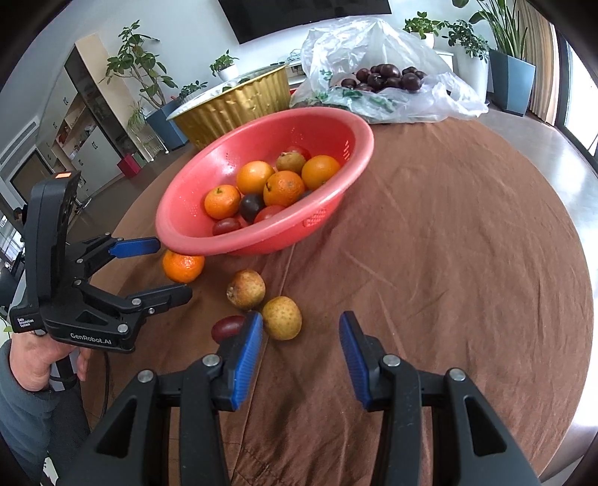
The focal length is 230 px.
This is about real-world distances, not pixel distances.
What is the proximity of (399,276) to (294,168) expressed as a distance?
0.125 metres

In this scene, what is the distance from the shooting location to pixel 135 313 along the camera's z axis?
12.3cm

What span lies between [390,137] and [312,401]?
0.921ft

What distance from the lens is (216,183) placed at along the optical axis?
23.5 centimetres

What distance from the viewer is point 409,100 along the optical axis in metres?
0.210

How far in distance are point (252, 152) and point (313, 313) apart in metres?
0.197

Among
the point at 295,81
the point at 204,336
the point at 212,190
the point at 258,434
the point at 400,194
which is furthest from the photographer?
the point at 295,81

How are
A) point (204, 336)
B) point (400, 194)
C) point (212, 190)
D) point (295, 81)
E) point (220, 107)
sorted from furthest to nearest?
point (295, 81) > point (220, 107) > point (212, 190) > point (400, 194) > point (204, 336)

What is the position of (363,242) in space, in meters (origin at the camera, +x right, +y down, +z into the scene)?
(0.046, -0.013, 0.164)

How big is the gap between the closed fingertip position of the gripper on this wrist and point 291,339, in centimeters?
1.7

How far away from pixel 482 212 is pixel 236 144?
0.850 ft

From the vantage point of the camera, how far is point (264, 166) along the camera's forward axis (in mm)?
203

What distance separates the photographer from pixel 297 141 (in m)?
0.230

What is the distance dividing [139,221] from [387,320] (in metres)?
0.382

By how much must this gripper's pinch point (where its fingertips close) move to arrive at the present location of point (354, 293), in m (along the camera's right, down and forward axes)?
(0.034, -0.015, 0.015)

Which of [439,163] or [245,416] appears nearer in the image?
[245,416]

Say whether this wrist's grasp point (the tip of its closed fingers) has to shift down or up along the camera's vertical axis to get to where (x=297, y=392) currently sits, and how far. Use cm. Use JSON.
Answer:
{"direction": "down", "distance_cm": 4.1}

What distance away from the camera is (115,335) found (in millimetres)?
101

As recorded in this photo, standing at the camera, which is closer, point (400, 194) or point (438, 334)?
point (438, 334)

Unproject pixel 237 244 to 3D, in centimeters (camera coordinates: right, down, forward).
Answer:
(-3.3, -0.8, 11.6)

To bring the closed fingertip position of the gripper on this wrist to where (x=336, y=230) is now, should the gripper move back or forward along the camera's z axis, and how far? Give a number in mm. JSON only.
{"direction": "forward", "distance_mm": 47}

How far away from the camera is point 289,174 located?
178mm

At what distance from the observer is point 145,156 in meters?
2.235

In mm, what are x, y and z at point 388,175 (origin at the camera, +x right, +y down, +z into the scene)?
(84, -81, 198)

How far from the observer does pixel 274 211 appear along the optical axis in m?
0.164

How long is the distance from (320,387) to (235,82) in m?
0.570

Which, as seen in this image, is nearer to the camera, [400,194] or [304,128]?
[400,194]
